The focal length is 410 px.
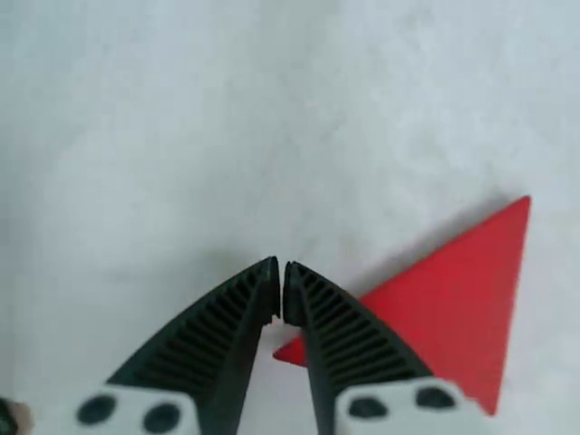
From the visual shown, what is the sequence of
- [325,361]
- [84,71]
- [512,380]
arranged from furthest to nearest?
[84,71], [512,380], [325,361]

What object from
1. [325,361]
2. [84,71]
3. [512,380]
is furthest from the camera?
[84,71]

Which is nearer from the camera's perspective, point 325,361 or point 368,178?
point 325,361

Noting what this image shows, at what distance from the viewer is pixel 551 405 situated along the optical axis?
0.136 m

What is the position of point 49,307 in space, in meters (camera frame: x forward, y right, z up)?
(0.157, -0.095, -0.034)

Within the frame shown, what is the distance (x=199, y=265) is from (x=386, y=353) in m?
0.086

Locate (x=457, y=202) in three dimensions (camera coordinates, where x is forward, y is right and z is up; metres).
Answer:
(0.150, 0.059, 0.006)

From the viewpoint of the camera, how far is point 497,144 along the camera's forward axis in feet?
0.495

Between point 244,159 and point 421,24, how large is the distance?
0.286ft

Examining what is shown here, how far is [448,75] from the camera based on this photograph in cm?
15.6

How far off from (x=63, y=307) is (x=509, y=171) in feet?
0.572

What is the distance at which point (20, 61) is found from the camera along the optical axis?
0.166 m

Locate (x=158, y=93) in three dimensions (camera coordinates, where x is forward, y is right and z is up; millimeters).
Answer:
(163, -55, 49)

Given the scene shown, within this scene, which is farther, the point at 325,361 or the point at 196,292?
the point at 196,292

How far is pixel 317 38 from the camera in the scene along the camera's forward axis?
0.160 metres

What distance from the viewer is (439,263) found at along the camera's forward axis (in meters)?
0.146

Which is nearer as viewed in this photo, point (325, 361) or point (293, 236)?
point (325, 361)

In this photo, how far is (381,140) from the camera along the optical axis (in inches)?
6.05

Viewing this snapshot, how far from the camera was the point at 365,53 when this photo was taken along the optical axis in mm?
158

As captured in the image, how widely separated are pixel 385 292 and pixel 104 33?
0.150 m

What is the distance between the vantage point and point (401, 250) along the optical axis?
0.492 ft

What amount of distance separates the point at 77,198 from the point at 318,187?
95 millimetres

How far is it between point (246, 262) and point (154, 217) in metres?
0.040
